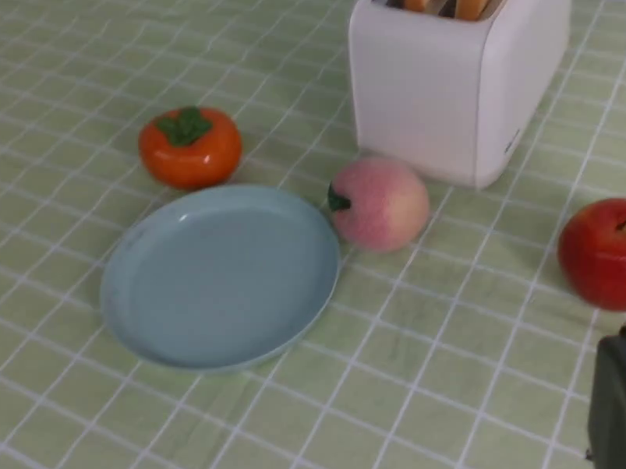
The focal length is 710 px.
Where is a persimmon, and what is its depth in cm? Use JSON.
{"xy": [189, 139], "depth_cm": 60.8}
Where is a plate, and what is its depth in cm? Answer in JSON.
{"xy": [223, 267], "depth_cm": 57.5}
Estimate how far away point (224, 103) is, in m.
0.74
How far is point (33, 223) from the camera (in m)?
0.64
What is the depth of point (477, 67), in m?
0.49
